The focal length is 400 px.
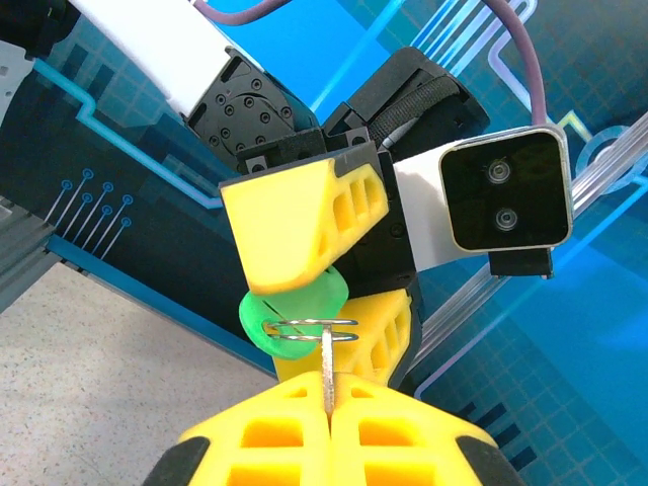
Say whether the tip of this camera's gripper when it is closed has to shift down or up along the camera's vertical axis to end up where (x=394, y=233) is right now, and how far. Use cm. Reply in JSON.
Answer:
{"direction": "up", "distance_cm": 4.0}

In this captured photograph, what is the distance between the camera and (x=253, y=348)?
0.85m

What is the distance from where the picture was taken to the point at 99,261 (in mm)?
734

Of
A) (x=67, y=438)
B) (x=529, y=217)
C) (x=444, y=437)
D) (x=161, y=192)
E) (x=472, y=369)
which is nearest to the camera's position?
(x=444, y=437)

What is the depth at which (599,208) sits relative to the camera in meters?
0.74

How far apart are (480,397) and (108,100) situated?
81.5 centimetres

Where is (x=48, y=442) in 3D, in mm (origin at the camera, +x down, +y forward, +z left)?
(218, 437, 309)

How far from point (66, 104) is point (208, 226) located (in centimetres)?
29.3

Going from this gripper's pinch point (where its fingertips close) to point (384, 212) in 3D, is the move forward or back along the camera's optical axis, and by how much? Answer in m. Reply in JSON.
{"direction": "forward", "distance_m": 0.050}

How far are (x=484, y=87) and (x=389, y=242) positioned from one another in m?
0.64

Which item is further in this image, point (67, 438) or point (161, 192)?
point (161, 192)

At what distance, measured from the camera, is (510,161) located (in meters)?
0.14

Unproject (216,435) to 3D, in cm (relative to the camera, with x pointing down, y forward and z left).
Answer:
(3.1, 6.5, 1.8)

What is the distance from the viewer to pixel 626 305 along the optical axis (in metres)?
0.61

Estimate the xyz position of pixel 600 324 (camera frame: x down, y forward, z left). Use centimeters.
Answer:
(12.3, 62.5, -43.9)

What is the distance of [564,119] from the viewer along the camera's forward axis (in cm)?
72.3

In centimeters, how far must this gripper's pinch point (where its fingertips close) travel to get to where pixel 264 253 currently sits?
3.7

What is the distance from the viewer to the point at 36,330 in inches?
20.87

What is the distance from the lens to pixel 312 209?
10.0cm

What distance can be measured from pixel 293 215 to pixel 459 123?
0.511ft

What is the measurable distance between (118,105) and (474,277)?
0.74m

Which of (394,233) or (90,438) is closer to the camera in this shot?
(394,233)

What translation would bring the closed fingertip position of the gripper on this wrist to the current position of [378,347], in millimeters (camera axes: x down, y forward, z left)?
(-2, 37, -16)

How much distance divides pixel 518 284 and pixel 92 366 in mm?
761

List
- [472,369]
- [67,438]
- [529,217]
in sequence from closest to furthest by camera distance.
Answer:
[529,217] < [67,438] < [472,369]

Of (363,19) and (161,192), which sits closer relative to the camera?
(363,19)

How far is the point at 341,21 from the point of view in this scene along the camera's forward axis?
61.5 cm
